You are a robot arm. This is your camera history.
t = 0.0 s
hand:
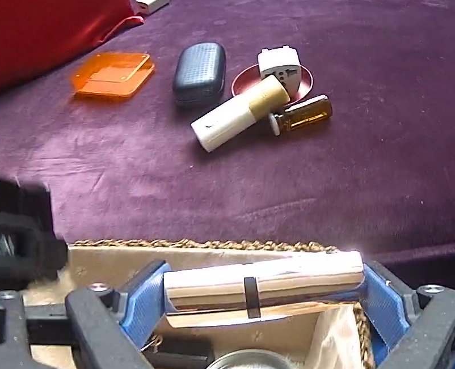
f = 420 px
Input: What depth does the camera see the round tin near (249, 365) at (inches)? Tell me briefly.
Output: About 11.7 inches.
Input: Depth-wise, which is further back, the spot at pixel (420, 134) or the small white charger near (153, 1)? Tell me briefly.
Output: The small white charger near (153, 1), it's more distant.
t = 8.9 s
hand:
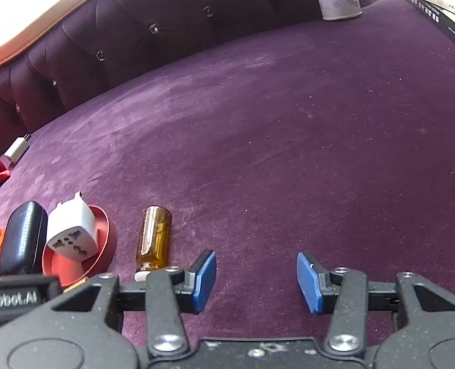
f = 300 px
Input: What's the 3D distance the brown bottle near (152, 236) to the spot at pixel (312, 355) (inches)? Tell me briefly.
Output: approx 6.1 inches
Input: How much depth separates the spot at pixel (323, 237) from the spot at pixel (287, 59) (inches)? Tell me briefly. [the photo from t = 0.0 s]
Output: Around 2.7 inches, I think.
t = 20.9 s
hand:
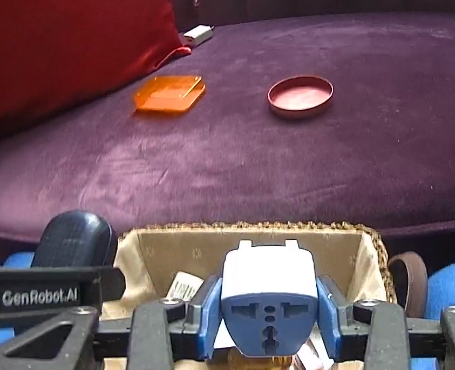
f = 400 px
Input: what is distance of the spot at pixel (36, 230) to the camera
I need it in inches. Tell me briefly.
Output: Approximately 16.5 inches.
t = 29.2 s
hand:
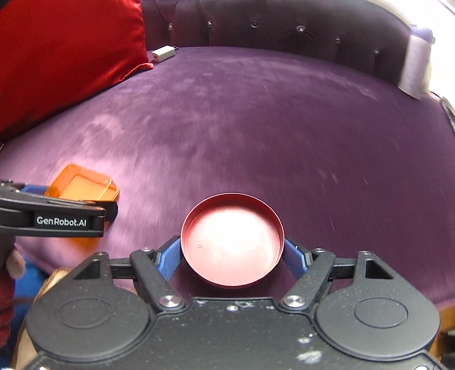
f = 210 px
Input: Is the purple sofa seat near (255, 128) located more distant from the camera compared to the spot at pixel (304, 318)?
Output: yes
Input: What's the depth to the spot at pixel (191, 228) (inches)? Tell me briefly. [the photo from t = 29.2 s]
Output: Roughly 5.5 inches from the viewpoint.
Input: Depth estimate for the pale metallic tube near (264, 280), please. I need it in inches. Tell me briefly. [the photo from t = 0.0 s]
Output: Approximately 5.0 inches.
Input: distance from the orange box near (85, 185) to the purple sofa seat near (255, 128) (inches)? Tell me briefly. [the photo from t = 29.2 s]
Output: I get 7.9 inches.
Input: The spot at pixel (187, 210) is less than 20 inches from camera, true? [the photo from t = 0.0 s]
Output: yes
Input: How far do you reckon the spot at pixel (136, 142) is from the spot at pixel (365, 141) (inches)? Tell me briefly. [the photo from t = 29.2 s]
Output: 11.1 inches
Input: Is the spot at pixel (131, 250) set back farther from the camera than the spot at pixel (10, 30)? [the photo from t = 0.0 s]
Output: no
